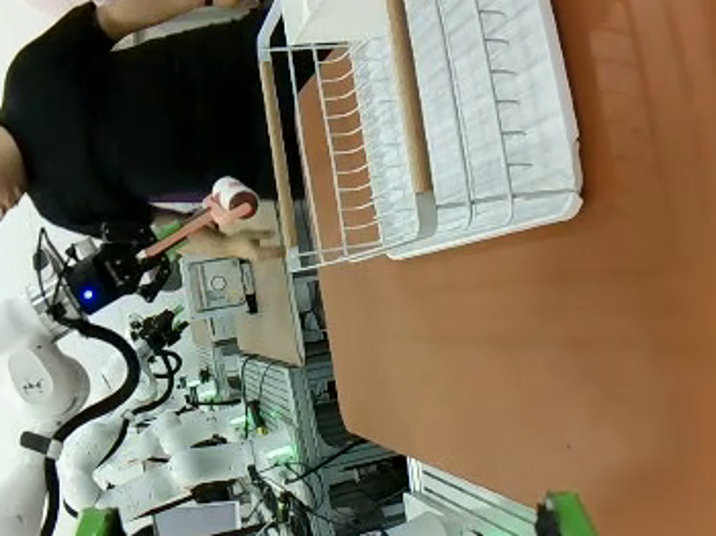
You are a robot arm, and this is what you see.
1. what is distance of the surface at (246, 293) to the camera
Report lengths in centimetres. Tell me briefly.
That's 269.3cm.
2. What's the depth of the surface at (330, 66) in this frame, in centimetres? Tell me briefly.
About 115.5cm.
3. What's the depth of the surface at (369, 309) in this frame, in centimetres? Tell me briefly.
The surface at (369, 309) sits about 114.6cm away.
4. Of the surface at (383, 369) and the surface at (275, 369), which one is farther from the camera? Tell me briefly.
That's the surface at (275, 369).
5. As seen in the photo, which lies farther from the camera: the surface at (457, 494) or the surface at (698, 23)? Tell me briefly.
The surface at (457, 494) sits farther back.
